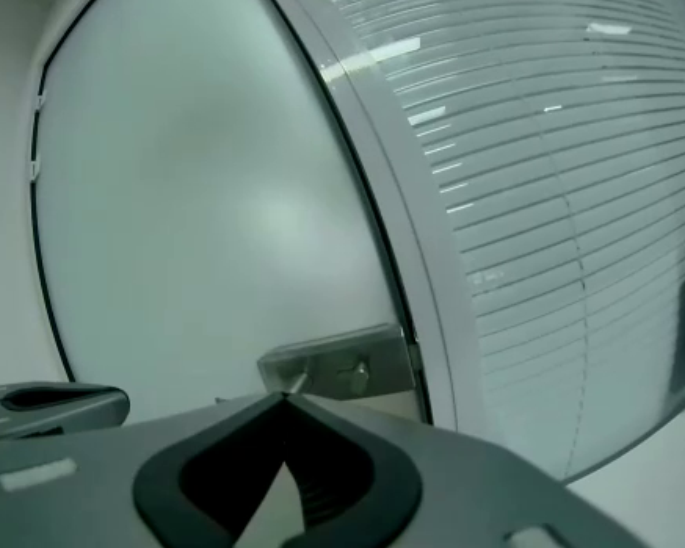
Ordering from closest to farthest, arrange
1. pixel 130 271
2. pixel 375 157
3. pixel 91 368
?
pixel 375 157, pixel 130 271, pixel 91 368

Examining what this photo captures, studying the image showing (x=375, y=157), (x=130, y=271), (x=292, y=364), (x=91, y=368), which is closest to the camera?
(x=375, y=157)

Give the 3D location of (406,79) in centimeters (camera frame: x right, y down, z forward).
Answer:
(7.7, -20.2, 21.3)

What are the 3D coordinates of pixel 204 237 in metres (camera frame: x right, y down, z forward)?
(-0.181, -0.051, 0.277)

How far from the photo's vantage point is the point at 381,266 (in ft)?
0.83

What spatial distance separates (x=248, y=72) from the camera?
0.24 metres

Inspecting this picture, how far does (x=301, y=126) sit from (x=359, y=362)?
0.886 ft

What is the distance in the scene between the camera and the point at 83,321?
34.7 centimetres

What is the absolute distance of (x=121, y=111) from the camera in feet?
0.91

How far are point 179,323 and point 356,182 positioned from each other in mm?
317

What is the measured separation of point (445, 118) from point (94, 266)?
636mm

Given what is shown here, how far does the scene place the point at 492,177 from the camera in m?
0.22

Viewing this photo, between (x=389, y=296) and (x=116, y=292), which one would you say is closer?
(x=389, y=296)

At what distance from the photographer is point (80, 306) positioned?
0.34 m

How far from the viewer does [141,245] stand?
29.5cm

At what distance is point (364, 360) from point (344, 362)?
0.02m

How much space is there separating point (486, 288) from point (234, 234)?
0.29 meters

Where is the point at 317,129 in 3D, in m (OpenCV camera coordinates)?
(-0.022, -0.164, 0.245)

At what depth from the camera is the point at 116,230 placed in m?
0.30

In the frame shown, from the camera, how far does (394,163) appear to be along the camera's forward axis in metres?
0.21

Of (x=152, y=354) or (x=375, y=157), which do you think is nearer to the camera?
(x=375, y=157)

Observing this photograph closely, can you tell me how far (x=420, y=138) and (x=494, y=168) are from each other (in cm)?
7.8
